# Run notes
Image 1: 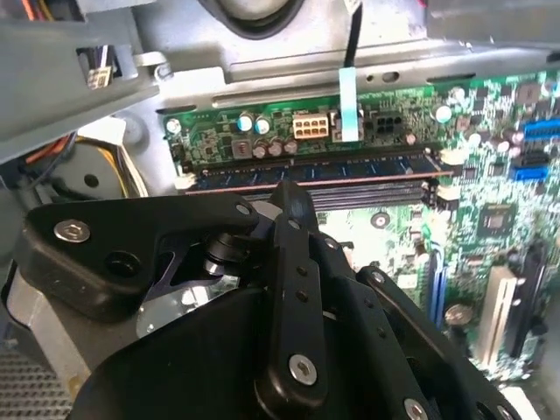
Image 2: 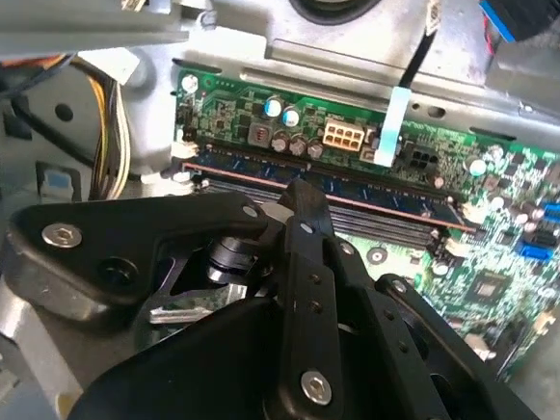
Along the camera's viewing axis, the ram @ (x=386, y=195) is 0.183 m out.
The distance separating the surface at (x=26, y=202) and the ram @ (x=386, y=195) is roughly 0.206 m.
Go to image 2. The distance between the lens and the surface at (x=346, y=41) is 0.187 m.
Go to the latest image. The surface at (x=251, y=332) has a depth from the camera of 0.078 m.
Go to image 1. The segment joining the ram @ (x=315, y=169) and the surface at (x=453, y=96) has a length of 0.082 m.
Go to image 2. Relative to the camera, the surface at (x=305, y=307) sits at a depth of 0.080 m.
